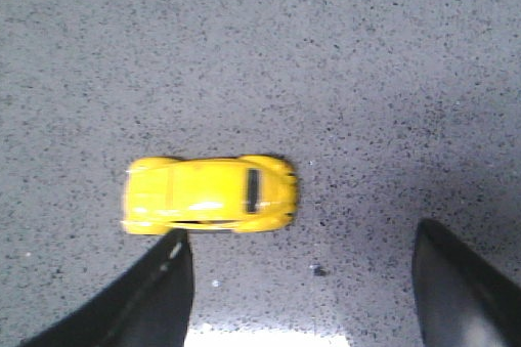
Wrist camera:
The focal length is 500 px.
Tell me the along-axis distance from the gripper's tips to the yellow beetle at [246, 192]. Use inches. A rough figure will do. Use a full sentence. The axial distance from the jaws to the yellow beetle at [246, 192] is 6 inches.
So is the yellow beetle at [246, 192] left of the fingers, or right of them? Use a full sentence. Relative to the gripper, the yellow beetle at [246, 192] is on the left.
